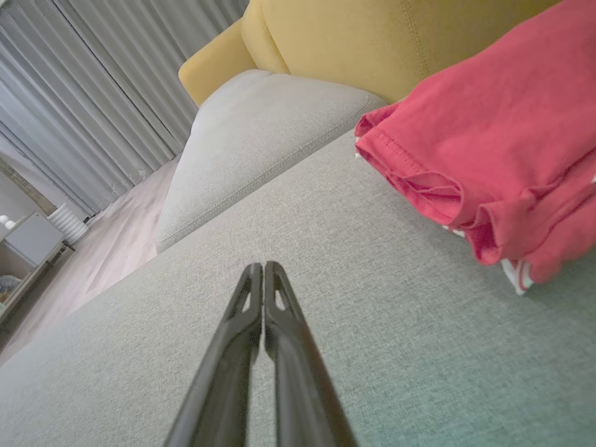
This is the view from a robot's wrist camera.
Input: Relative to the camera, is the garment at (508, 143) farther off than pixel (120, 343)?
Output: No
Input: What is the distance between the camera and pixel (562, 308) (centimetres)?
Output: Roughly 13.8 centimetres
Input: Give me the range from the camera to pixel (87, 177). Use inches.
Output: Roughly 132.7 inches
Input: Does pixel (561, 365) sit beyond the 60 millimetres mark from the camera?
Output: Yes
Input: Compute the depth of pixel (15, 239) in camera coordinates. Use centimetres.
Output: Roughly 211.0 centimetres
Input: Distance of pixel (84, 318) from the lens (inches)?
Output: Roughly 15.1 inches
